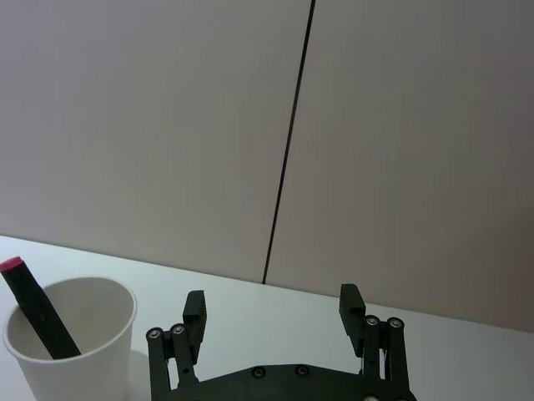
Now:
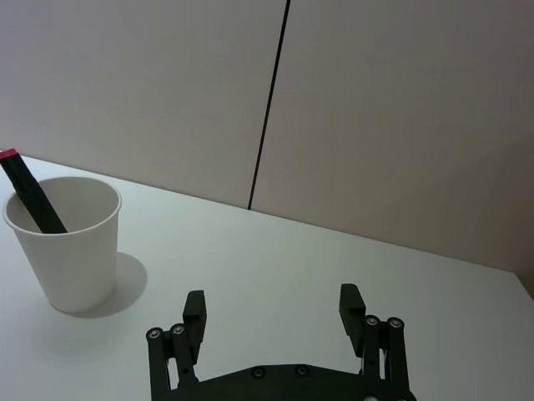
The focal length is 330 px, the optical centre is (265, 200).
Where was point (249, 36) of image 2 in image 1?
[259, 114]
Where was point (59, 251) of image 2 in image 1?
[67, 376]
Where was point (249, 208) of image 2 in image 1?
[264, 282]
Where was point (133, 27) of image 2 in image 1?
[142, 110]
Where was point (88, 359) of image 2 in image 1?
out of view
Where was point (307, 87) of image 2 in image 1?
[321, 160]
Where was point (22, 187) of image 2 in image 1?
[26, 299]
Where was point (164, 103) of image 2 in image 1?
[173, 181]
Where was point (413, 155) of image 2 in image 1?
[434, 221]
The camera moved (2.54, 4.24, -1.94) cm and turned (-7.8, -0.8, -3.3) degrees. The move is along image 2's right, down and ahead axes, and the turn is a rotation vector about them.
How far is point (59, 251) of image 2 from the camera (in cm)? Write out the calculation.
Same point in image 1: (67, 376)
Lens distortion: small
Corrected for the turn = (67, 376) rotated by (7.8, 0.8, 3.3) degrees = (76, 310)
Parallax in y = 310 - 251 = 59 px
Pixels from centre = 310 - 200 = 110 px
Depth = (focal length * move down - pixels from centre * move ahead) / parallax = (330 * 4.24 - 110 * (-1.94)) / 59 = (1399.2 - (-213.4)) / 59 = 1612.6 / 59 = 27.3 cm
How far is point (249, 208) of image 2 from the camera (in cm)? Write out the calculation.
Same point in image 1: (264, 282)
Lens distortion: small
Corrected for the turn = (264, 282) rotated by (7.8, 0.8, 3.3) degrees = (265, 236)
Parallax in y = 236 - 208 = 28 px
Pixels from centre = 236 - 200 = 36 px
Depth = (focal length * move down - pixels from centre * move ahead) / parallax = (330 * 4.24 - 36 * (-1.94)) / 28 = (1399.2 - (-69.84)) / 28 = 1469.04 / 28 = 52.5 cm
